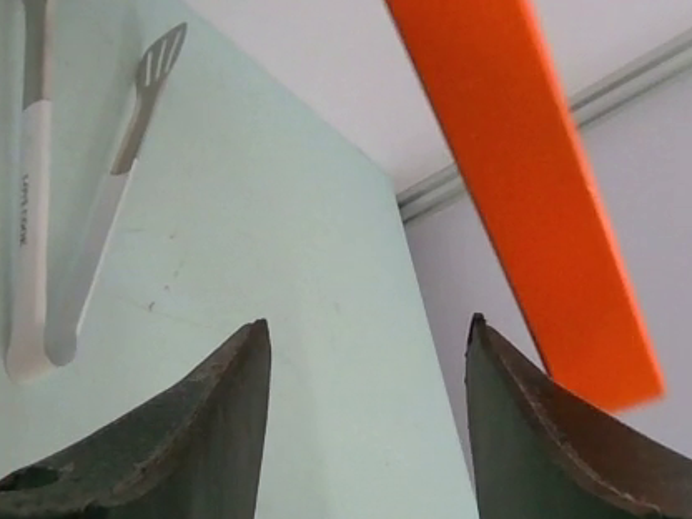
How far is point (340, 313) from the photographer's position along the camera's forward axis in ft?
1.90

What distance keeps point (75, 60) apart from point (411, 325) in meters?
0.38

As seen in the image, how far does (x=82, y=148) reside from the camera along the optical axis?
412 millimetres

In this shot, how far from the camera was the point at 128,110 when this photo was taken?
46.8 cm

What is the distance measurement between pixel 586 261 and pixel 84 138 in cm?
36.7

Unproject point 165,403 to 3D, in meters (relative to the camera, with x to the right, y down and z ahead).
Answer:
(-0.025, 0.020, 0.100)

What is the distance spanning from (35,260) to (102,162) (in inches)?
4.46

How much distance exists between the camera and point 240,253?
1.644 ft

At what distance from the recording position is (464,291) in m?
0.78

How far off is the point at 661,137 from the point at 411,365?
0.35 metres

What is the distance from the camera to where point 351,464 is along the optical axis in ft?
1.63

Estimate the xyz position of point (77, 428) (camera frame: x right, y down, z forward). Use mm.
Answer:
(-120, 76, 325)

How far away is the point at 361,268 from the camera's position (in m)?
0.66

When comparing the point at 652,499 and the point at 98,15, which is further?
the point at 98,15

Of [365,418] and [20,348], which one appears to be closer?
[20,348]

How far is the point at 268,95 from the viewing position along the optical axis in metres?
0.65

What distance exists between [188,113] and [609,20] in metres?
0.42

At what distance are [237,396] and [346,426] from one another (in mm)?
415

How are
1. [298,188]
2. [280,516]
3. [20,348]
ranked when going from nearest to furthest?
1. [20,348]
2. [280,516]
3. [298,188]

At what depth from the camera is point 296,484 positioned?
1.428 ft

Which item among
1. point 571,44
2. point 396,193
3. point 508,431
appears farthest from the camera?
point 396,193

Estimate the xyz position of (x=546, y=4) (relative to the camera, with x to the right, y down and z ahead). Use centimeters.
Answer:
(18.6, -23.6, 65.4)
